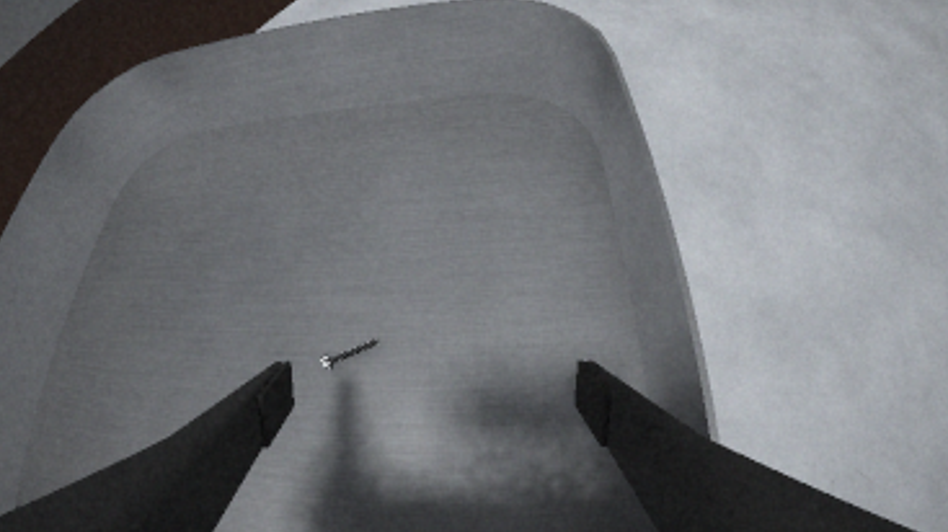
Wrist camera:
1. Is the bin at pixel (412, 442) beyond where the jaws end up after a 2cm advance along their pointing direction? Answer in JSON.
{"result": true}
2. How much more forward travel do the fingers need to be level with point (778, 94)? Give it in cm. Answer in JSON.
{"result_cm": 12.8}
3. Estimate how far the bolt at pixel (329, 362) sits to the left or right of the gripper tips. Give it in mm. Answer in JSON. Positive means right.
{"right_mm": -44}
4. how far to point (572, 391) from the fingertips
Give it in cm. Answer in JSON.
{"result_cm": 6.8}
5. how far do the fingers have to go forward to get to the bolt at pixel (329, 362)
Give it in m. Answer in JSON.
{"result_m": 0.056}
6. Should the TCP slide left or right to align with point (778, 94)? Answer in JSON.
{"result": "right"}
